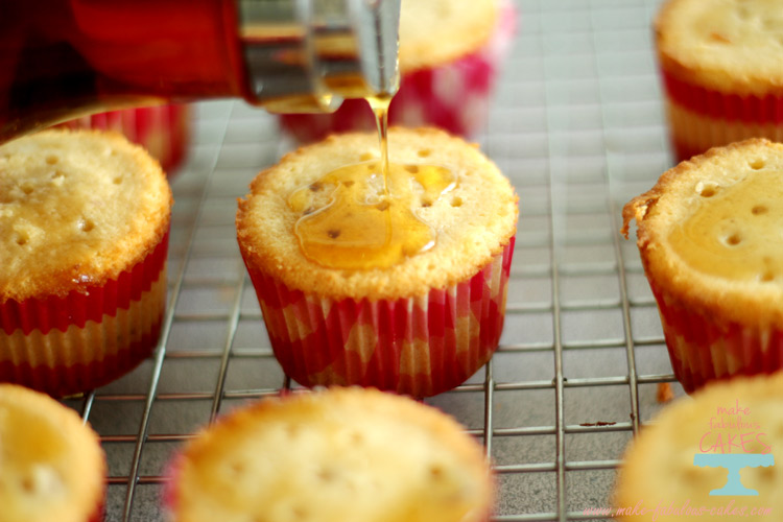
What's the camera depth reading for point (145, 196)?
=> 39.0 cm.
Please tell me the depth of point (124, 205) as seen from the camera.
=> 38.7 cm.
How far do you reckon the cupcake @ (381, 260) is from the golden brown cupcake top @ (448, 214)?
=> 2.4 cm.
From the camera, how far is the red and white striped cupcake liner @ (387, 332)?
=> 36.9 cm.
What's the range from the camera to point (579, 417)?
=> 39.1 cm.
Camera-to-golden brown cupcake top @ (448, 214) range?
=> 37.7 cm.
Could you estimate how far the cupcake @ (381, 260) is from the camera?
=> 36.4 cm.
